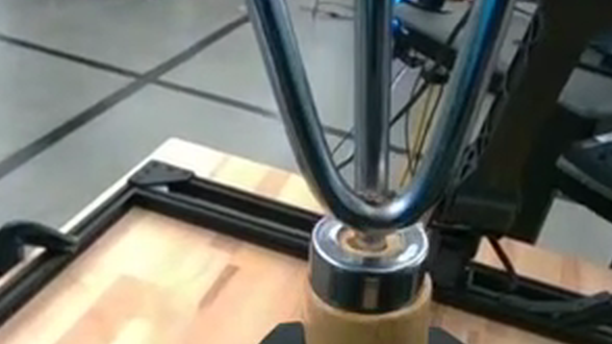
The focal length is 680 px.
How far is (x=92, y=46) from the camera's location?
12.006ft

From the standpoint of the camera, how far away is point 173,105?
3194 mm

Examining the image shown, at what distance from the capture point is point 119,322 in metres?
0.62

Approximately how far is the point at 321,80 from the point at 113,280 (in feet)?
10.09

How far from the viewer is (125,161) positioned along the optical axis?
8.818 feet

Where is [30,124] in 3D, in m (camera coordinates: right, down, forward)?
(-1.153, -0.196, 2.834)

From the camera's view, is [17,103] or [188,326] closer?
[188,326]

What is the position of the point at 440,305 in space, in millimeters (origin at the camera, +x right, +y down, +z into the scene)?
(144, 144, 716)

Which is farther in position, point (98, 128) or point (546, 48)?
point (98, 128)

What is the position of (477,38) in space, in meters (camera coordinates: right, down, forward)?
(0.020, -0.016, 0.081)

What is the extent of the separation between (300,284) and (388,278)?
2.080 feet

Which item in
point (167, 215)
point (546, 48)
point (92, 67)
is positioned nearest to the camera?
point (546, 48)

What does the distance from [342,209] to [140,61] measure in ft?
11.93

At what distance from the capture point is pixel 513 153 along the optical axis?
23.76 inches

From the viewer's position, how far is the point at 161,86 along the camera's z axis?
335.8 centimetres

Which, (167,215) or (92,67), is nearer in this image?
(167,215)

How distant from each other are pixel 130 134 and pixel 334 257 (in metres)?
2.90

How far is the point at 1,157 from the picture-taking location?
8.443 ft

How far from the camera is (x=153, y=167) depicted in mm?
837

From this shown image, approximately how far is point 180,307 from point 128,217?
0.538 ft

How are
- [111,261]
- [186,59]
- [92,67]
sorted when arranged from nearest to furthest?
[111,261]
[92,67]
[186,59]

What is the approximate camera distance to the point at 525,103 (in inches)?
22.42

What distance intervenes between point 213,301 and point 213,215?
0.14 metres
